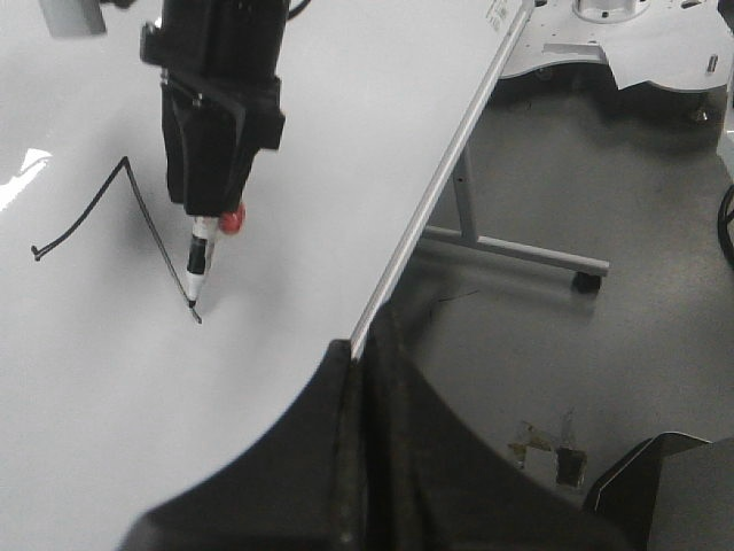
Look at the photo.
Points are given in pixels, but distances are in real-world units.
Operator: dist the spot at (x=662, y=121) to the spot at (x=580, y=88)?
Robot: ~10.2 inches.
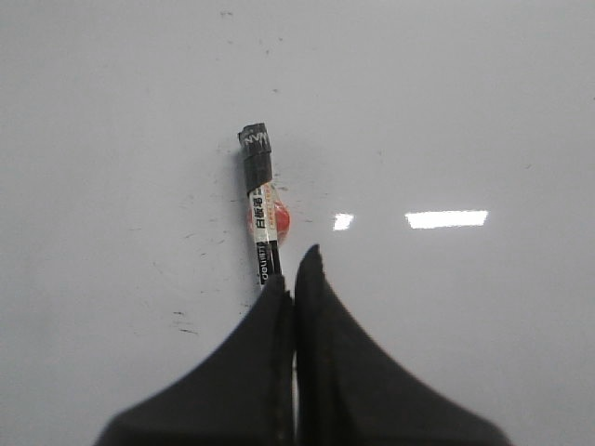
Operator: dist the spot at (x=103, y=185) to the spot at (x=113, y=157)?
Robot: ~0.9 inches.
